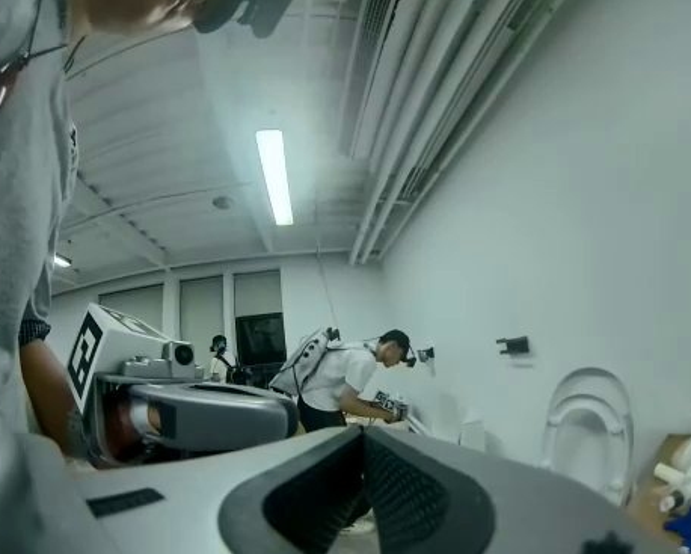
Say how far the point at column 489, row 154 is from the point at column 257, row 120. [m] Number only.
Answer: 1.61
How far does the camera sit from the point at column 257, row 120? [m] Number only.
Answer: 1.51
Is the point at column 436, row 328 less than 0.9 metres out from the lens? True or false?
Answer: false
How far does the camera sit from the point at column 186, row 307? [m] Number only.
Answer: 2.97
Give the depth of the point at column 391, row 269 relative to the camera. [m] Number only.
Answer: 2.94
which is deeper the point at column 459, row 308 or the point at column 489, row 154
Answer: point at column 459, row 308
